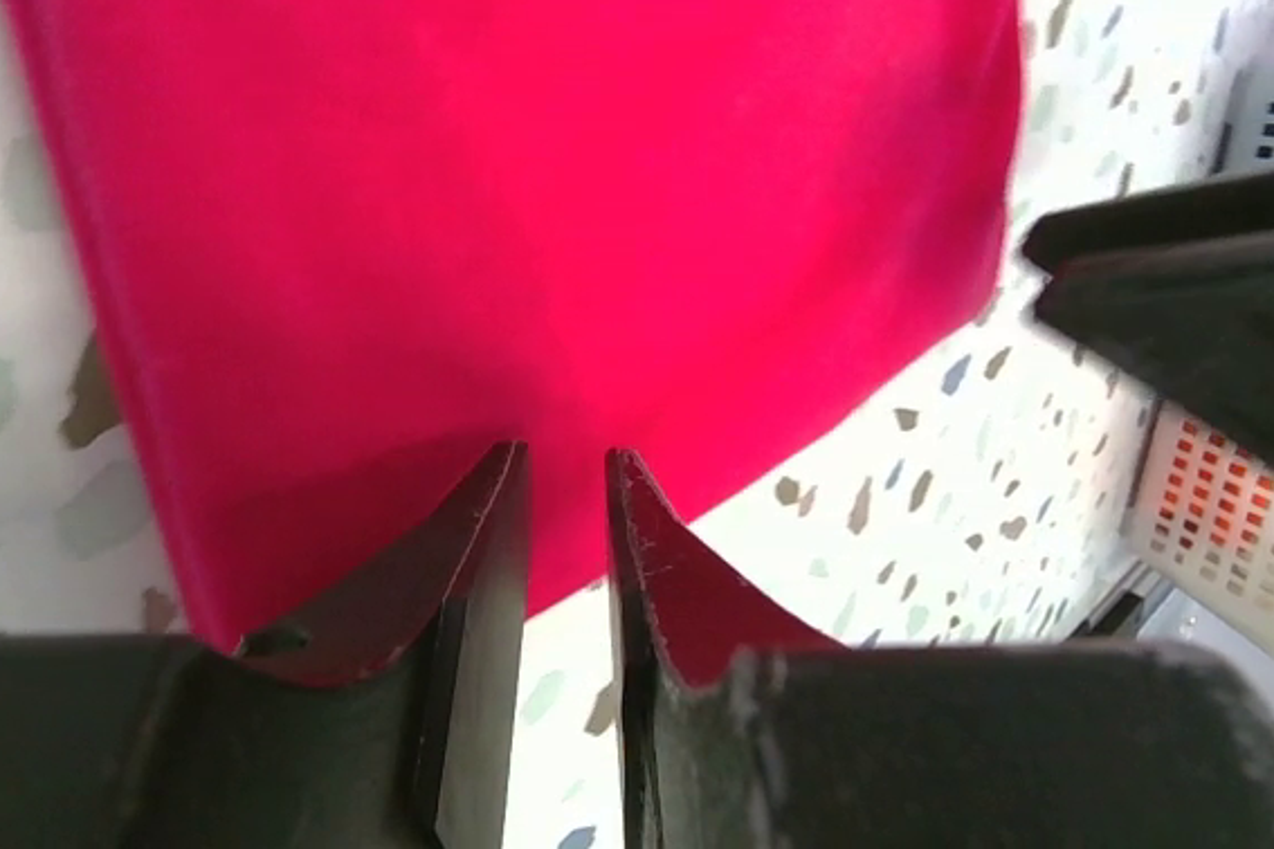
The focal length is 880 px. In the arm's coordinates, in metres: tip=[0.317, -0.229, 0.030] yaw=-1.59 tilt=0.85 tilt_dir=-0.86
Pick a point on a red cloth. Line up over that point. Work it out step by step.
Red cloth: pixel (551, 108)
Spot straight below the gripper: (510, 428)
Error right in the image ≈ 0.010 m
Error up in the image ≈ 0.057 m
Image right, in the arm's axes = (cos(yaw), sin(yaw)) = (cos(-1.59), sin(-1.59)) = (-0.019, -1.000)
Image up, in the arm's axes = (-sin(yaw), cos(yaw)) = (1.000, -0.019)
Move = error right · image right + error up · image up = 0.010 · (-0.019, -1.000) + 0.057 · (1.000, -0.019) = (0.057, -0.011) m
Target = tip + move = (0.317, -0.229) + (0.057, -0.011) = (0.374, -0.240) m
Length of the move = √(0.057² + (-0.011)²) = 0.058 m
Lined up before moving (within 0.02 m)? 0.058 ≥ 0.02, so no
